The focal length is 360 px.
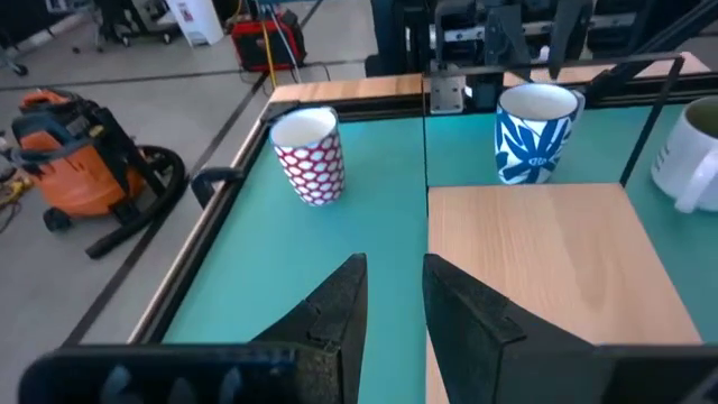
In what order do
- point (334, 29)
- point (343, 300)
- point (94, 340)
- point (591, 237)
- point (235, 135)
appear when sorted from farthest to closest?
point (334, 29)
point (235, 135)
point (94, 340)
point (591, 237)
point (343, 300)

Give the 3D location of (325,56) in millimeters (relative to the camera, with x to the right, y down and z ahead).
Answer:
(-304, -1246, 3034)

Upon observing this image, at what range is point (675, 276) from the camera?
0.339 meters

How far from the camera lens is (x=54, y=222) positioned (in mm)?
1862

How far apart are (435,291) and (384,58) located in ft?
2.766

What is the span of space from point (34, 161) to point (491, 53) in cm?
199.2

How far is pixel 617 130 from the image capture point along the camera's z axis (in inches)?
19.47

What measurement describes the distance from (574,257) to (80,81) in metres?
4.511

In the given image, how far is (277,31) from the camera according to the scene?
273.9cm

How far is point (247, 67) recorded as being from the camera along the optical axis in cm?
298.1

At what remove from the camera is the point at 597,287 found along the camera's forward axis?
0.298 meters

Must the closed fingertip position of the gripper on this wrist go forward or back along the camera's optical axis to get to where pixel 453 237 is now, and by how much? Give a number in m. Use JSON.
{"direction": "forward", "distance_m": 0.248}

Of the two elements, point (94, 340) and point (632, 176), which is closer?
point (632, 176)

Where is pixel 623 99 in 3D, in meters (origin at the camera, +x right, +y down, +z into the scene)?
(0.381, -0.155, 0.525)

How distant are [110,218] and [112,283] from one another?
48.8 centimetres

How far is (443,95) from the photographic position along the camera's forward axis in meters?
0.576

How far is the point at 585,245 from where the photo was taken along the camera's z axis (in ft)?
1.078

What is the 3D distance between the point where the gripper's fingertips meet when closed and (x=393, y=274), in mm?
289

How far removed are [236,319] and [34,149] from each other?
6.029 feet

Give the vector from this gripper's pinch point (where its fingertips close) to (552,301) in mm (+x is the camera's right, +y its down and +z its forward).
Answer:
(146, 59, 187)

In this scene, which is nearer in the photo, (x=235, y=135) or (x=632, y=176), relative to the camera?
(x=632, y=176)

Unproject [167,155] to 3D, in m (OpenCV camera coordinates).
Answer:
(-1.150, -0.297, 2.137)

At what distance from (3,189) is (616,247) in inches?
124.12

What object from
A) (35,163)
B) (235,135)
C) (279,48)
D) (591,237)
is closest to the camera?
(591,237)

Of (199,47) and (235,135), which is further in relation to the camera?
(199,47)

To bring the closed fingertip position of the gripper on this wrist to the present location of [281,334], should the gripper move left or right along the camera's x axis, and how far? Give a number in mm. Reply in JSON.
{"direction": "left", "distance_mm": 24}

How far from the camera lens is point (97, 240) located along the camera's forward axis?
179.4cm
